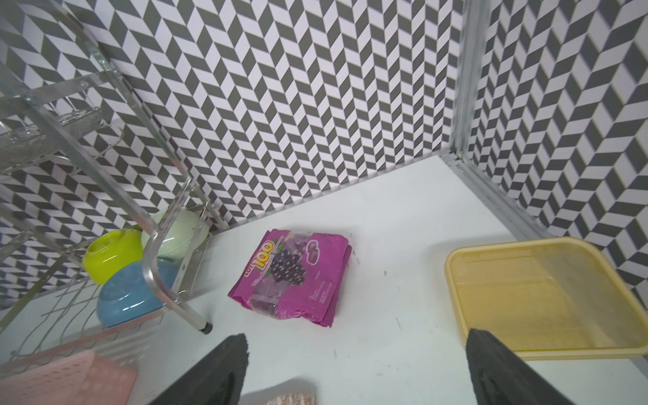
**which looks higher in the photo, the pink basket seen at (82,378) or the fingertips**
the fingertips

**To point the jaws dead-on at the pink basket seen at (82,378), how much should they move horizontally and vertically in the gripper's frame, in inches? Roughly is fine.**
13 left; 9 down

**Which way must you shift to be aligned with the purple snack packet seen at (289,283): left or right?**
left

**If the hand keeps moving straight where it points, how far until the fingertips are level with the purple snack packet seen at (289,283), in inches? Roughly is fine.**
8

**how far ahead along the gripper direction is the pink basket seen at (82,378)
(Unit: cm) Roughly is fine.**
10

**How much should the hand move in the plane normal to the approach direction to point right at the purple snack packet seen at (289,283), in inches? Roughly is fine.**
3 left; 6 down

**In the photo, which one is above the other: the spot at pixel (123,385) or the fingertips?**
the fingertips

